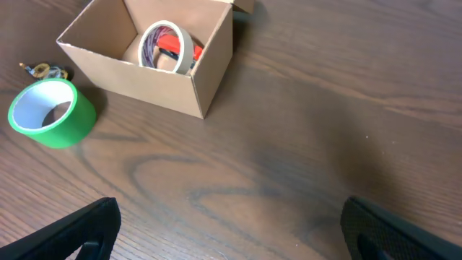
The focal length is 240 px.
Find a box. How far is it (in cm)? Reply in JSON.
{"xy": [98, 40], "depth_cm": 35.3}
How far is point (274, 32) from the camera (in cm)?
42.7
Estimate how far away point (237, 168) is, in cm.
31.5
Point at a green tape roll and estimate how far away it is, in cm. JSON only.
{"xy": [53, 91], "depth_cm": 34.5}
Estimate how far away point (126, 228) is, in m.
0.285
